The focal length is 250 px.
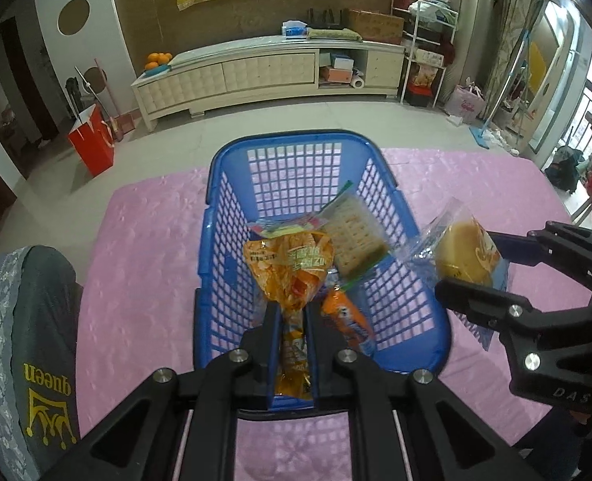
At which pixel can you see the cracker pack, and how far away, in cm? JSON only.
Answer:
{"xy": [352, 235], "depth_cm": 25.2}

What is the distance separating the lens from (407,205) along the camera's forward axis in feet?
0.671

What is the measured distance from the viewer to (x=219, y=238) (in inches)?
8.29

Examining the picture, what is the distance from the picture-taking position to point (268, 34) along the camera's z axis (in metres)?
1.211

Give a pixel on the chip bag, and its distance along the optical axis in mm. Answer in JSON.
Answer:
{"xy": [288, 271], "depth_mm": 123}

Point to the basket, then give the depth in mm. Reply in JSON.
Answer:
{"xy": [224, 231], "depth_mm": 227}

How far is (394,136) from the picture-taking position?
1.193m

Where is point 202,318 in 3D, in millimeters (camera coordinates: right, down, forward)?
(-64, 54, 155)

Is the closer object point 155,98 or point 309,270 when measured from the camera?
point 309,270

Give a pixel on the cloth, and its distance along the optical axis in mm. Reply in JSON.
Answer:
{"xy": [143, 255], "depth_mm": 323}

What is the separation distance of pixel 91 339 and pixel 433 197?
59.2 cm

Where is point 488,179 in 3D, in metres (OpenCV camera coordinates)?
(0.423, -0.134, 0.407)

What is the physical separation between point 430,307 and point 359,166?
0.181m

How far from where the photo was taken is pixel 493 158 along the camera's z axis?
0.450 m

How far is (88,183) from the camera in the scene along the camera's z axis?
108.8 centimetres

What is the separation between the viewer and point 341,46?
3.584 ft

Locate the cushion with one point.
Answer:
(27,324)

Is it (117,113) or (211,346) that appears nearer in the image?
(211,346)

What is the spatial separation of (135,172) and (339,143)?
4.138 ft

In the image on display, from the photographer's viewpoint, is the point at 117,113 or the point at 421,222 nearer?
the point at 421,222

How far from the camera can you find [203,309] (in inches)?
6.27

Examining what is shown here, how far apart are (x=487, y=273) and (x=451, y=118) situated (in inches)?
71.65
